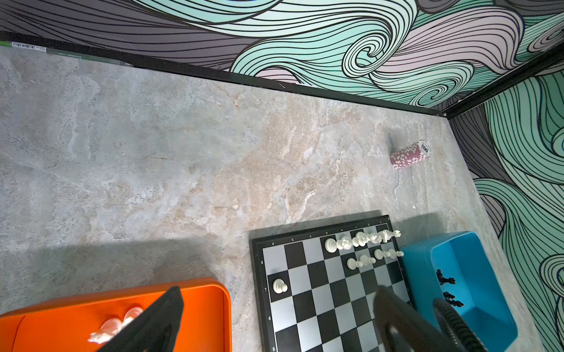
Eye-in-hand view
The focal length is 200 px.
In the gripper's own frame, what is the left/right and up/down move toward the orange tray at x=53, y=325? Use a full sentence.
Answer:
The in-plane displacement from the gripper axis to the orange tray at x=53, y=325 amounts to 214 mm to the left and 114 mm down.
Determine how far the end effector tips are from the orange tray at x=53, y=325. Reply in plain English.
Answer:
Straight-line range from the fingertips to the orange tray at x=53, y=325: 248 mm.
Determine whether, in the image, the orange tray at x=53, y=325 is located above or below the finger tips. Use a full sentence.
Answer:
The orange tray at x=53, y=325 appears below the finger tips in the image.
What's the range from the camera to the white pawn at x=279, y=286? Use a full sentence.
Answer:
In camera coordinates, the white pawn at x=279, y=286 has a depth of 262 mm.
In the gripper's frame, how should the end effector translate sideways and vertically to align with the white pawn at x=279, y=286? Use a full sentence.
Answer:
To line the gripper up with the white pawn at x=279, y=286 in its own frame, it should move 4 mm to the right and 146 mm down.
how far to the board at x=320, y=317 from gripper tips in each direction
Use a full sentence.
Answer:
Relative to the jaws and in their own frame, the board at x=320, y=317 is 62 mm to the right, 197 mm down and 107 mm forward.
